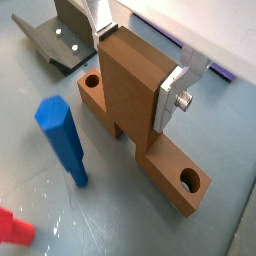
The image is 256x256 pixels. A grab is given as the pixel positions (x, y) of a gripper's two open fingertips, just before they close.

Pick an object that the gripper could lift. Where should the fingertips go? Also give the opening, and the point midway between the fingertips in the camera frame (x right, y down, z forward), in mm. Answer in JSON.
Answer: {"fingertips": [[38, 160], [89, 123]], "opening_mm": 45, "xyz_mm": [-49, 8, 128]}

